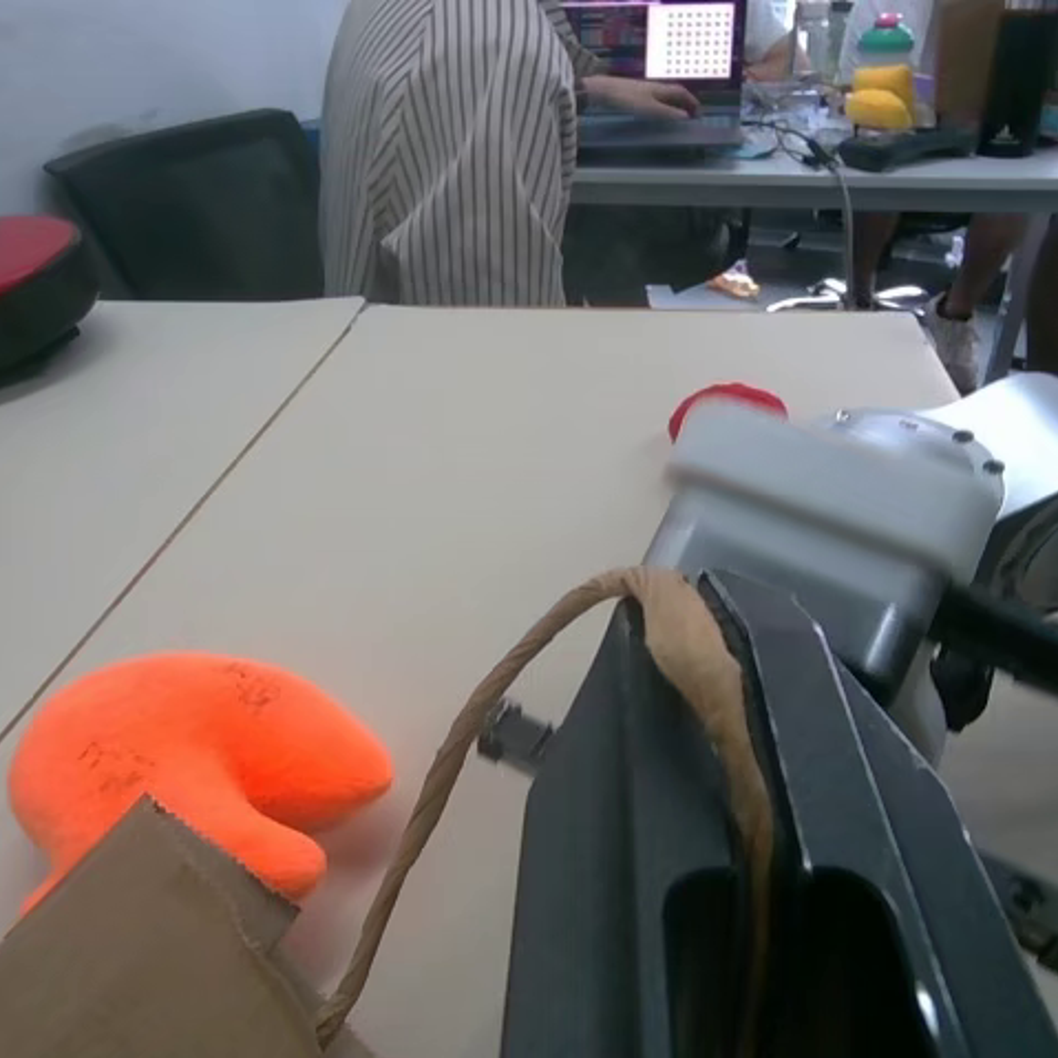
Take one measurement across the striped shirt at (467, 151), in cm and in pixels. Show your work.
Physical span ≈ 28.1 cm
Endpoints: (322, 148), (574, 154)
Apparent span = sqrt((574 - 322)^2 + (154 - 148)^2) = 252 px
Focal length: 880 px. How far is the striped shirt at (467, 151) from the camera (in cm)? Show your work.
Depth = focal length * physical span / apparent span = 880 * 28.1 / 252 = 98.1 cm
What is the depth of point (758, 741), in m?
0.07
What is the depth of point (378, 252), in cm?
95.3
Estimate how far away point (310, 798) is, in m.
0.26
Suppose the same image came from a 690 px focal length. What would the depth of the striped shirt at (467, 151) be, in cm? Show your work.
Depth = focal length * physical span / apparent span = 690 * 28.1 / 252 = 76.9 cm
